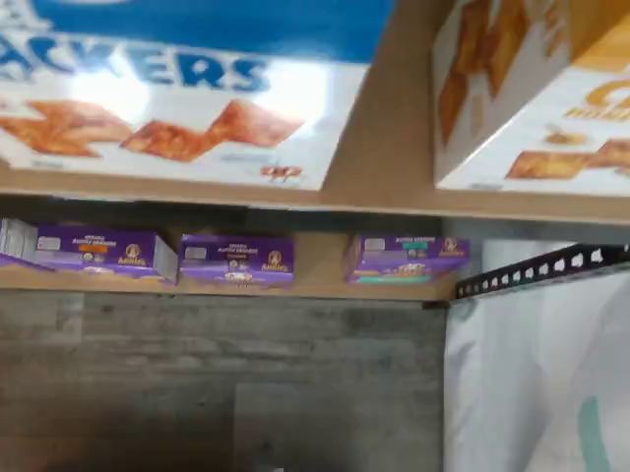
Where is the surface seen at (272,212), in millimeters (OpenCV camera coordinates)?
(-27, -18, 307)

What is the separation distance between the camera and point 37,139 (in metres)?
0.226

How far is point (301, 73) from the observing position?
0.159 m

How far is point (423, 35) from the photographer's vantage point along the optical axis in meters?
0.299

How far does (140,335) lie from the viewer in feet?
3.157

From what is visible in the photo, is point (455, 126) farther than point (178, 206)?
No

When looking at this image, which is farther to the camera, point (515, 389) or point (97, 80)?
point (515, 389)

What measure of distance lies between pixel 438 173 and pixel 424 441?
0.789 m

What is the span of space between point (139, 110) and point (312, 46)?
2.84 inches

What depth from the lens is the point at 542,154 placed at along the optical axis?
22.9 centimetres

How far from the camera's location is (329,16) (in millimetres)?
131

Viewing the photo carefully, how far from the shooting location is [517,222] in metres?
0.316

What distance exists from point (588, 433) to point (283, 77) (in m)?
0.718

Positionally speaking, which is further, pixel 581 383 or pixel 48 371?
pixel 48 371

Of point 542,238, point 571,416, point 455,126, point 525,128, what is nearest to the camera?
point 525,128

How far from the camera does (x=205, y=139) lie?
0.213 metres

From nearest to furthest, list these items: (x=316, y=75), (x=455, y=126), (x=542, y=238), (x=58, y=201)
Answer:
(x=316, y=75)
(x=455, y=126)
(x=58, y=201)
(x=542, y=238)

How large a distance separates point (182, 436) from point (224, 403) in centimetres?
8.1

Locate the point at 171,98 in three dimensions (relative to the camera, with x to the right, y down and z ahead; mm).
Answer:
(-46, -45, 180)

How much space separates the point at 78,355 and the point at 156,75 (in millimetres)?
884

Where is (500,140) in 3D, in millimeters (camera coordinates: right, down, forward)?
(64, -39, 215)

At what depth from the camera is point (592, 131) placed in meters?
0.202

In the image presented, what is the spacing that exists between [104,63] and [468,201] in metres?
0.183
